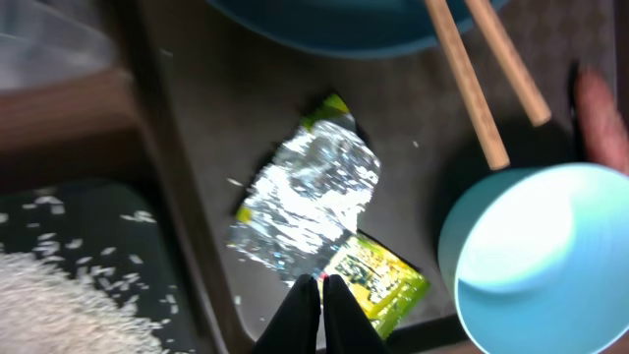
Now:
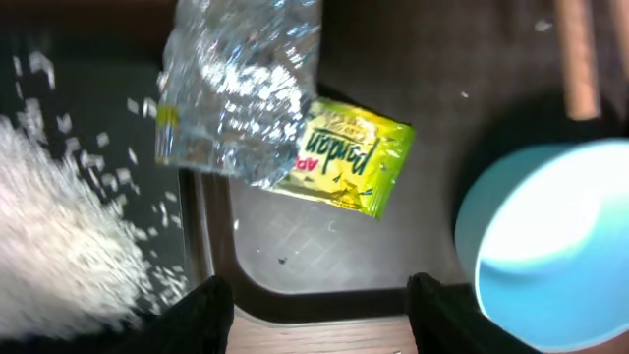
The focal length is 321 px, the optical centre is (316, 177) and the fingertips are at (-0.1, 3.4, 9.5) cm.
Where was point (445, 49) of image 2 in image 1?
[388, 111]
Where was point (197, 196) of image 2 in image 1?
[196, 284]
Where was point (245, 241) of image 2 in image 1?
[249, 313]
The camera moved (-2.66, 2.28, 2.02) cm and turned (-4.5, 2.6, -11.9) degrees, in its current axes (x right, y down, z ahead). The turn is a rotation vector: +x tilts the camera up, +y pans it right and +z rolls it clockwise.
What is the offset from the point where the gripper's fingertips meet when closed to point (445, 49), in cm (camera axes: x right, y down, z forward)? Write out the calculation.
In image 1: (388, 111)
Lens distortion: small
Corrected for the turn = (388, 111) rotated by (4.5, -2.6, 11.9) degrees = (389, 100)
Shift in x = 389 − 445 = -56 px
Pixels from centre = 389 − 316 = 73 px
Depth = (focal length × move right − pixels from centre × move ahead) ÷ shift = (321 × (-2.66) − 73 × 2.02) ÷ (-56) = (-853.86 − 147.46) ÷ (-56) = -1001.32 ÷ (-56) = 17.9 cm
Right of the camera = (x − centre x) × depth ÷ focal length = (445 − 316) × 17.9 ÷ 321 = 7.2 cm
Down from the camera = (y − centre y) × depth ÷ focal length = (49 − 177) × 17.9 ÷ 321 = -7.1 cm
From the fingertips = (right, down, depth) − fingertips = (7.2, -7.1, 17.9) − (-0.1, 3.4, 9.5) = (7.3, -10.5, 8.4) cm
If I closed now, would that point be between the fingertips? no
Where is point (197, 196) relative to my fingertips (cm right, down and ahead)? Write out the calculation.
In image 1: (196, 284)
Lens distortion: small
Corrected for the turn = (196, 284) rotated by (4.5, -2.6, 11.9) degrees = (165, 230)
Shift in y = 230 − 196 = 34 px
Pixels from centre = 230 − 177 = 53 px
Depth = (focal length × move down − pixels from centre × move ahead) ÷ shift = (321 × 2.28 − 53 × 2.02) ÷ 34 = (731.88 − 107.06) ÷ 34 = 624.82 ÷ 34 = 18.4 cm
Right of the camera = (x − centre x) × depth ÷ focal length = (197 − 316) × 18.4 ÷ 321 = -6.8 cm
Down from the camera = (y − centre y) × depth ÷ focal length = (196 − 177) × 18.4 ÷ 321 = 1.1 cm
From the fingertips = (right, down, depth) − fingertips = (-6.8, 1.1, 18.4) − (-0.1, 3.4, 9.5) = (-6.7, -2.3, 8.9) cm
If I closed now, would that point be between the fingertips? no
